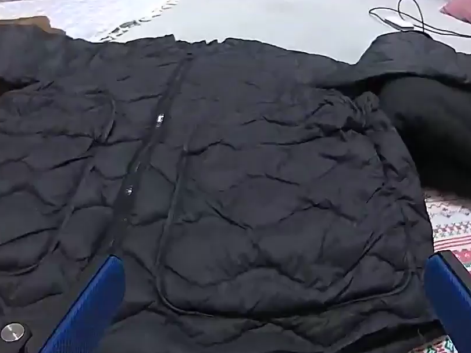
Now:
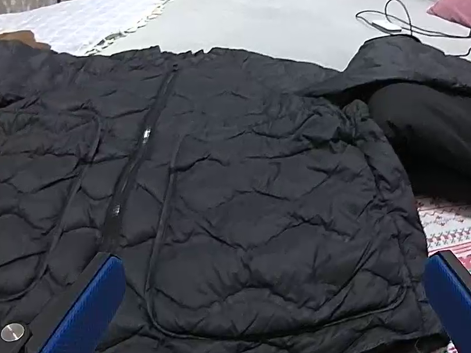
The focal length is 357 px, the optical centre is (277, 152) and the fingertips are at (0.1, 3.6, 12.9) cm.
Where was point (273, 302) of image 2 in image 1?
[280, 282]
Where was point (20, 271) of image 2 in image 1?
[31, 246]
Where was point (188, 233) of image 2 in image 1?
[199, 213]
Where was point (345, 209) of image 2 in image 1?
[353, 195]
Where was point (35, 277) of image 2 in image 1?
[45, 252]
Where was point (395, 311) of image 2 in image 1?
[400, 295]
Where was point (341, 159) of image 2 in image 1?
[350, 148]
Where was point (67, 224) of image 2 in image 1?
[79, 202]
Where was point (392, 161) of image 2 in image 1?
[400, 151]
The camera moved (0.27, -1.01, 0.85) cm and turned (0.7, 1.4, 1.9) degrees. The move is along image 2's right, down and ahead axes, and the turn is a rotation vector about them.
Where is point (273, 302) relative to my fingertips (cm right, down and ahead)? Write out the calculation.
Match in image 1: (280, 282)
Lens distortion: too large to triangulate
Depth ≈ 25.5 cm
Right of the camera ≈ -0.4 cm
Down from the camera ≈ 11.4 cm
Offset = (right, down, depth) - fingertips = (-0.4, 11.4, 25.5) - (0.1, 3.6, 12.9) = (-0.5, 7.8, 12.6) cm
Between the fingers? no
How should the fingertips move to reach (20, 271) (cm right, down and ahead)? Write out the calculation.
Match in image 1: (31, 246)
Lens distortion: too large to triangulate
Depth ≈ 23.8 cm
Right of the camera ≈ -22.3 cm
Down from the camera ≈ 10.4 cm
Offset = (right, down, depth) - fingertips = (-22.3, 10.4, 23.8) - (0.1, 3.6, 12.9) = (-22.4, 6.8, 10.9) cm
Between the fingers? no
